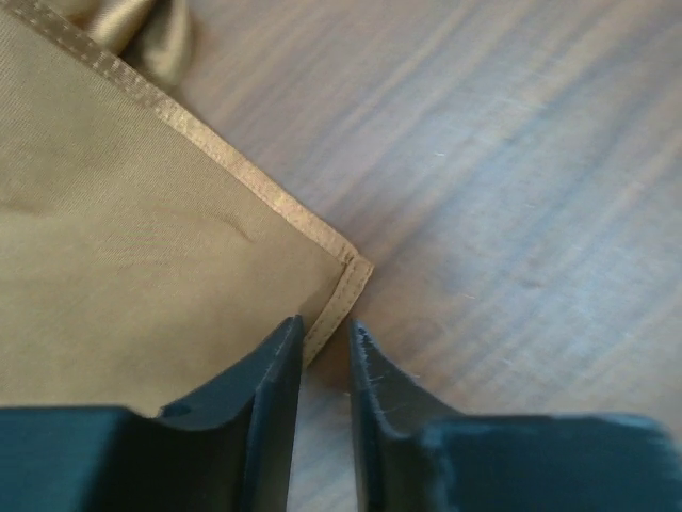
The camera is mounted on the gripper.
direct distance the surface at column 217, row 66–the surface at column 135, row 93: 1.2 in
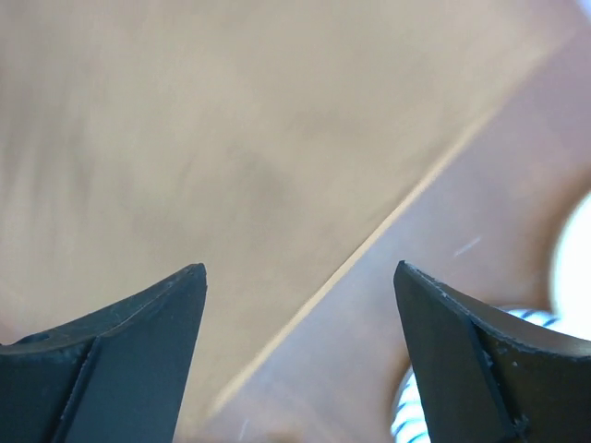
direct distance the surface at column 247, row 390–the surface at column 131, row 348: 10.7 in
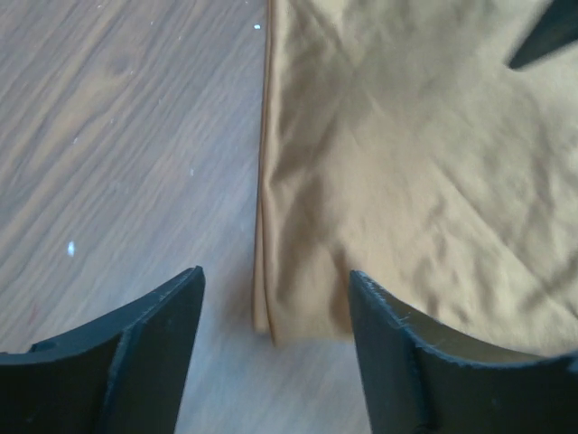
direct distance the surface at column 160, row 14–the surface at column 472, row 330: 11.7 in
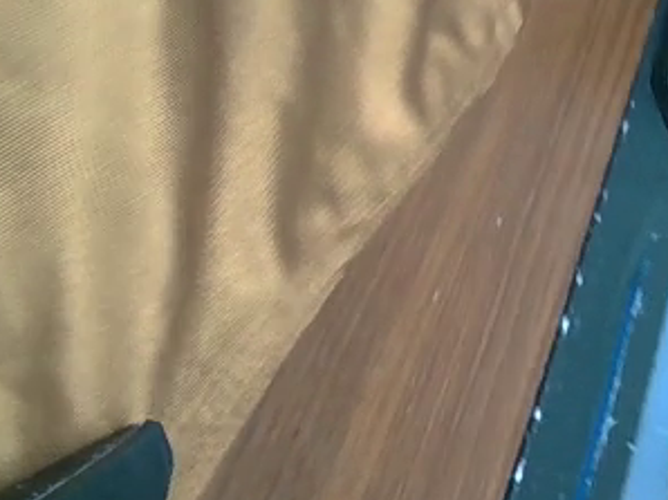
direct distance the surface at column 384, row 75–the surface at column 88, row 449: 5.2 in
